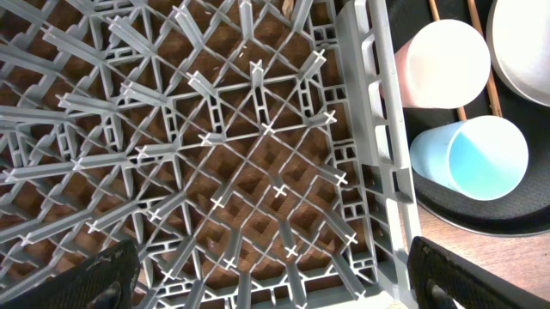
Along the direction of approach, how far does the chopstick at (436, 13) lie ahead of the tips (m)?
0.291 metres in the pointing direction.
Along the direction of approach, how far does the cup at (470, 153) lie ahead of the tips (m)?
0.196 metres in the pointing direction.
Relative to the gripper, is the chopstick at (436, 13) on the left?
no
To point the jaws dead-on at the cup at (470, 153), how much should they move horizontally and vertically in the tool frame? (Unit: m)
The alignment correction needed for the cup at (470, 153) in the gripper's frame is 0.208 metres right and 0.056 metres down.
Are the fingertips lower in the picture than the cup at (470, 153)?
Yes.
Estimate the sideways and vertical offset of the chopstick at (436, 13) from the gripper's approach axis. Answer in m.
It's 0.187 metres right and 0.079 metres up in the gripper's frame.
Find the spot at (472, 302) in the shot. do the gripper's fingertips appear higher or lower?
The gripper's fingertips are higher in the shot.
